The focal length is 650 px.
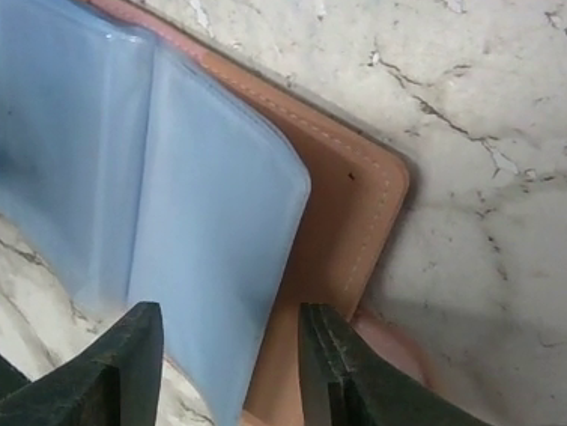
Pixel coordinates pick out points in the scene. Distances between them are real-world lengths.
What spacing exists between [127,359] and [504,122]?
0.08m

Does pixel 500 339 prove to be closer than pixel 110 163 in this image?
Yes

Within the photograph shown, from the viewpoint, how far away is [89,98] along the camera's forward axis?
0.596 ft

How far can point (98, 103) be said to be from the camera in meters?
0.18

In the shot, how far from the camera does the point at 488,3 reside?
0.12 metres

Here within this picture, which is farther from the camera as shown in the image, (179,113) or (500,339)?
(179,113)

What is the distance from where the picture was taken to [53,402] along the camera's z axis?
0.09m

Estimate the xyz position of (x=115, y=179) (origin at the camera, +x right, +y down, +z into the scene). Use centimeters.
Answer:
(-4.9, -1.0, 18.8)

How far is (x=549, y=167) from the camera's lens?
0.12 metres

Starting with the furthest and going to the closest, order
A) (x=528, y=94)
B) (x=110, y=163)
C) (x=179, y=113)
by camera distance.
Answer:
(x=110, y=163), (x=179, y=113), (x=528, y=94)

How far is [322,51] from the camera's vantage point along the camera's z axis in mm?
139

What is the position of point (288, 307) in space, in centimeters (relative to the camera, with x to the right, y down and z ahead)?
(0.1, 2.4, 16.4)

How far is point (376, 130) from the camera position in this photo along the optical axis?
5.42 inches

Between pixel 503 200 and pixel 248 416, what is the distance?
106 mm

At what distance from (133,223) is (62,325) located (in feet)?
0.30

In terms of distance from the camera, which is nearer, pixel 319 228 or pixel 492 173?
pixel 492 173

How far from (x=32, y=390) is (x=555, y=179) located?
94mm

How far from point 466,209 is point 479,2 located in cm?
3.9

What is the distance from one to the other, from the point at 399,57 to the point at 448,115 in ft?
0.05

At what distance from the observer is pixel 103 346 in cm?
11.0

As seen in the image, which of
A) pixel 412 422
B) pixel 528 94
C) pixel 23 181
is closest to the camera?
pixel 412 422

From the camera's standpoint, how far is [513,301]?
0.13 m

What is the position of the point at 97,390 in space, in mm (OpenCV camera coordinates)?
(-26, 25, 90)
